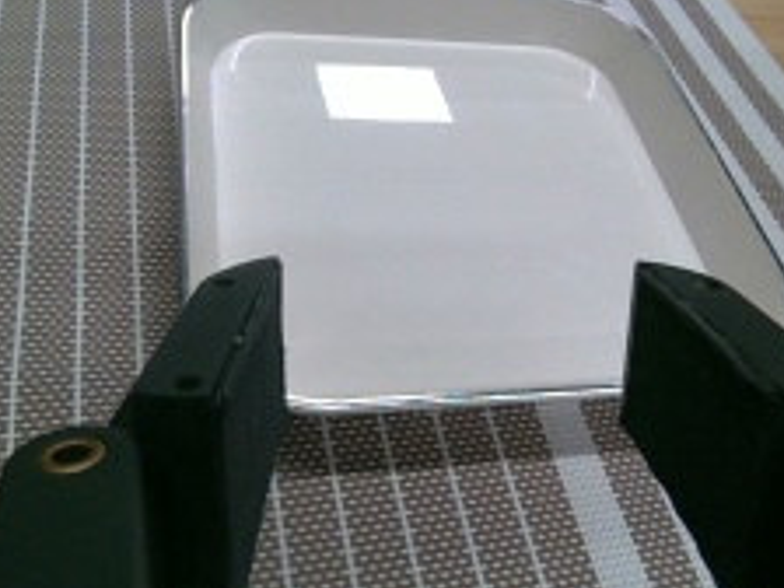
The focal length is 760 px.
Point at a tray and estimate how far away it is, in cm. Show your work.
Location: (446, 145)
Opposite edges: (183, 190), (733, 190)
Apparent size = 733 - 183 = 550 px
Real size ≈ 15.1 cm
Distance from the camera = focal length · real size / apparent size = 760 · 15.1 / 550 = 20.9 cm
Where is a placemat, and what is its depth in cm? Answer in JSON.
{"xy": [477, 561], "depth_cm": 15.5}
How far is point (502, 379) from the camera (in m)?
0.18
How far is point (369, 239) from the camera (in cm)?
20.1
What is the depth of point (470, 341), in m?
0.19
